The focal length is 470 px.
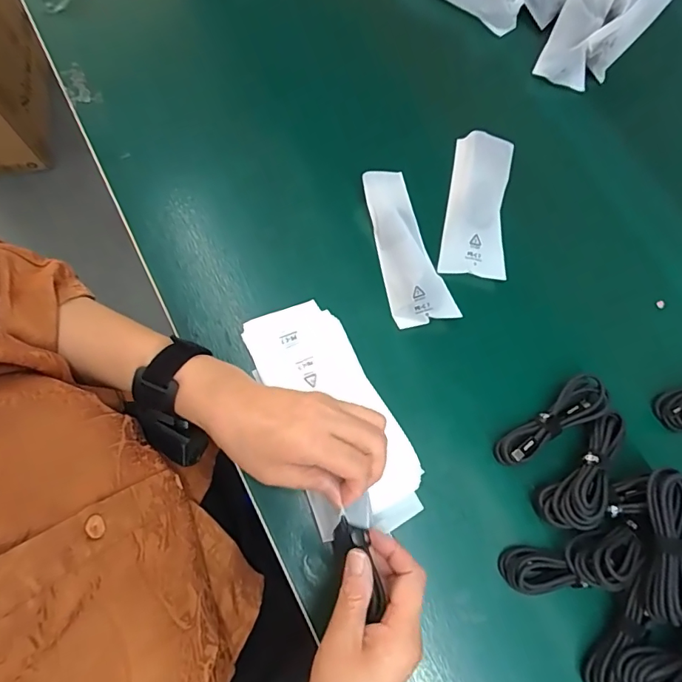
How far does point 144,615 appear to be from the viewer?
0.252 metres

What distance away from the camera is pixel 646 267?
20.49 inches

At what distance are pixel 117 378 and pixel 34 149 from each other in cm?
134.1

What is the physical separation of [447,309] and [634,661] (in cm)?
30.7

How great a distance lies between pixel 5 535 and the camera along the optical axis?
0.210m

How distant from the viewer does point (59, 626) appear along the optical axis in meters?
0.212

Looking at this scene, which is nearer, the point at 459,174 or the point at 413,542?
the point at 413,542

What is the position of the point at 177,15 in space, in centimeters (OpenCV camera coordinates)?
(-25.7, -51.0, 73.5)

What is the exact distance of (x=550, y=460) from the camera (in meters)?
0.413

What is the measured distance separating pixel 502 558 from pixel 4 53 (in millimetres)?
1625

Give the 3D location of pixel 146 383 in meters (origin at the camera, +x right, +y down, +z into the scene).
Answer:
(-0.141, 0.031, 0.340)

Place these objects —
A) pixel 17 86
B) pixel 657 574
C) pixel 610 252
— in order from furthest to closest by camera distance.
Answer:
pixel 17 86
pixel 610 252
pixel 657 574

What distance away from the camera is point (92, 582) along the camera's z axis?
0.232m

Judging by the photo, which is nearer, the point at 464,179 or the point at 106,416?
the point at 106,416

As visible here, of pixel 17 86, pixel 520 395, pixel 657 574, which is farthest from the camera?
pixel 17 86

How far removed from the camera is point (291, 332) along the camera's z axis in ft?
1.373

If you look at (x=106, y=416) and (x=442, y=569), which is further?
(x=442, y=569)

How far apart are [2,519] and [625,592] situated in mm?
429

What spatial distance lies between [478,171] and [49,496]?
1.479ft

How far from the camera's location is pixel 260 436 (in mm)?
315

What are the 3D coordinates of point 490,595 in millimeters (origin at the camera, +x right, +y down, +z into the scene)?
(123, 209, 385)

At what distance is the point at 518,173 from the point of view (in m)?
0.497

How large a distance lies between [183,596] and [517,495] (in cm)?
27.9
